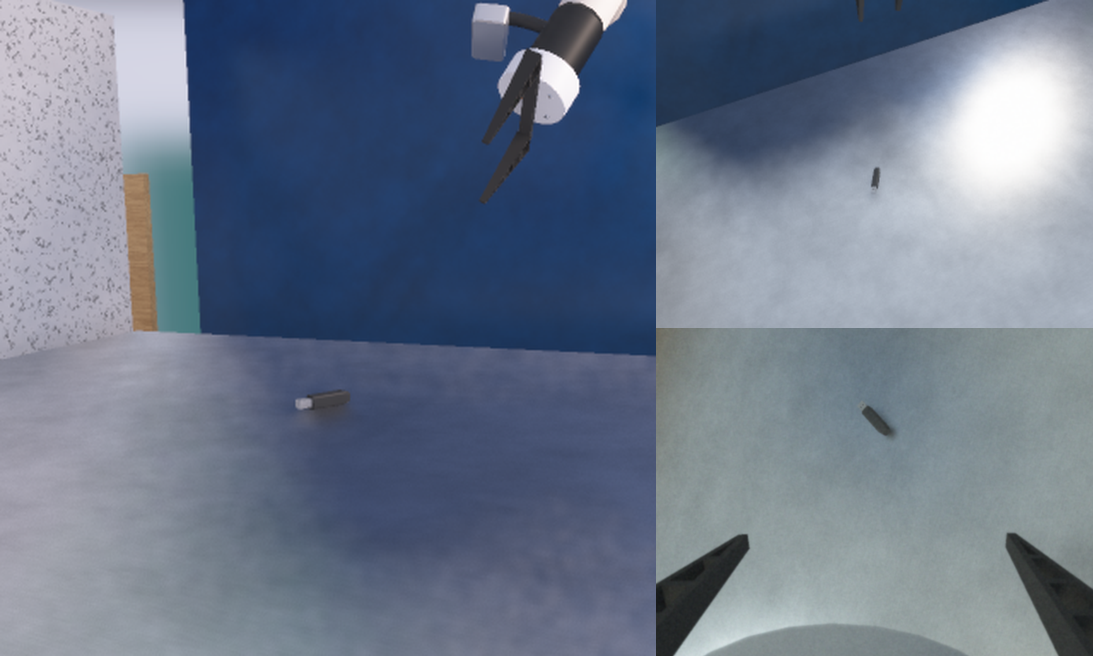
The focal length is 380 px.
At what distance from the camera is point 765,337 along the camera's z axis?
1.790ft

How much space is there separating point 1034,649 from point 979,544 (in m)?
0.09

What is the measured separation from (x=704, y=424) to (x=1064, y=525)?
0.52 meters

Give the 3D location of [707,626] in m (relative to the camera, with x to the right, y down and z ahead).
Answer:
(-0.213, 0.172, 0.512)

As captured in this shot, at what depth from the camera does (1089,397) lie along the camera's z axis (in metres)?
0.30

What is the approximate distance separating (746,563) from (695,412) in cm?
26.8

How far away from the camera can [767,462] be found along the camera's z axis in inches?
19.73

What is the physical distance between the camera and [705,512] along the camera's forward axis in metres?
0.55

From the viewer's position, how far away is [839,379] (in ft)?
1.49

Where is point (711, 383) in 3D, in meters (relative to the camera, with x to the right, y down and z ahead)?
(-0.248, -0.166, 0.598)

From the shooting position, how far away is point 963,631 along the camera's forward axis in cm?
32.9

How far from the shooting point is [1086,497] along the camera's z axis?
29.0 cm

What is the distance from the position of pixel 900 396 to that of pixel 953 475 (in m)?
0.11

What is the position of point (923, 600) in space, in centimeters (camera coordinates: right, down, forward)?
(4.6, 10.1, 35.4)

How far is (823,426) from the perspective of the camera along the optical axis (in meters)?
0.46

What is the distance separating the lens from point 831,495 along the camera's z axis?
0.43 meters
